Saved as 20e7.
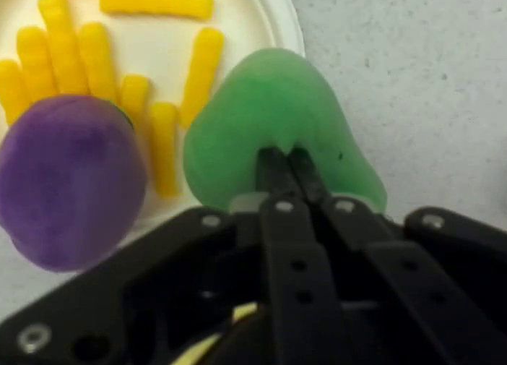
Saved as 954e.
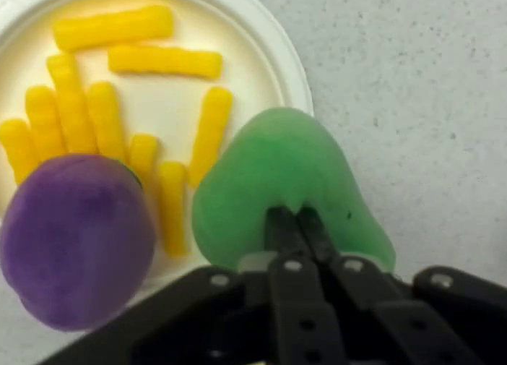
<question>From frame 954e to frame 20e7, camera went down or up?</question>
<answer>down</answer>
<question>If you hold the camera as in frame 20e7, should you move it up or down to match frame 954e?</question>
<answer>up</answer>
